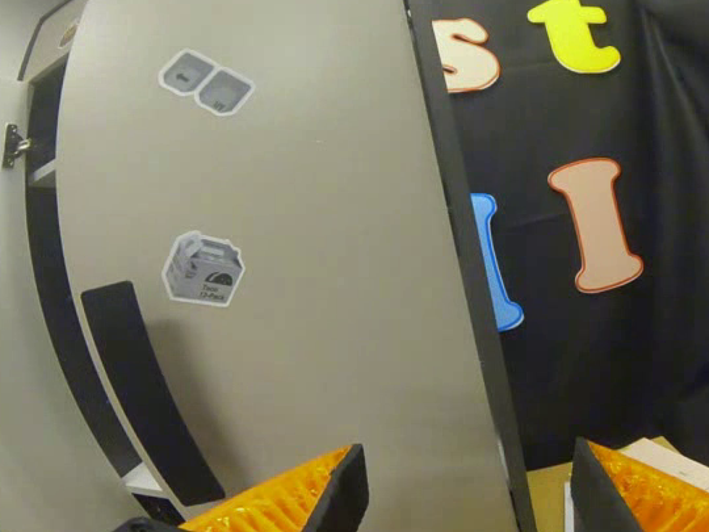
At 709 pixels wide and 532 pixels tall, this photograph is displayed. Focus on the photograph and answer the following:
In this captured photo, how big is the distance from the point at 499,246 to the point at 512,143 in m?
0.242

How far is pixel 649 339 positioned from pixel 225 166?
90.6cm

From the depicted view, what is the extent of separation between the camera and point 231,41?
0.817ft

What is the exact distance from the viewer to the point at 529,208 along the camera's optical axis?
759mm

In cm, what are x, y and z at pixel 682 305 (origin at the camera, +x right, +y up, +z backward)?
(70.8, -9.8, -70.8)

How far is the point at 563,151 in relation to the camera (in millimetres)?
752

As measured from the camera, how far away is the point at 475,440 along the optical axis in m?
0.276

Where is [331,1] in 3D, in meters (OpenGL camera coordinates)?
(-0.033, 0.222, -0.259)

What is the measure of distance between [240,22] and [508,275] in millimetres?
676

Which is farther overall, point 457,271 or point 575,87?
point 575,87

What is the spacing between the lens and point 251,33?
25.1cm

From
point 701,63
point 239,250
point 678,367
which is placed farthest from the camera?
point 678,367

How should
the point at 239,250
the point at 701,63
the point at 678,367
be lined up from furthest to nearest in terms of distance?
the point at 678,367
the point at 701,63
the point at 239,250

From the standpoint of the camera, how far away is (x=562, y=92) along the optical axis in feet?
2.476

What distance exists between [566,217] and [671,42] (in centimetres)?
59.8

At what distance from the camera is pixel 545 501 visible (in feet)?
1.953

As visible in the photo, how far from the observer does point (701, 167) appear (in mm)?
658

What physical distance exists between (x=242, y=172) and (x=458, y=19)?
856 mm

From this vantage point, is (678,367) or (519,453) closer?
(519,453)

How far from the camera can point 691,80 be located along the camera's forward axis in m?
0.629

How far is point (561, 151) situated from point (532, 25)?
0.384 metres

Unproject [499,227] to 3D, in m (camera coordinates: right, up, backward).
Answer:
(0.275, 0.084, -0.763)

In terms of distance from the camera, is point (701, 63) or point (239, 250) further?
point (701, 63)
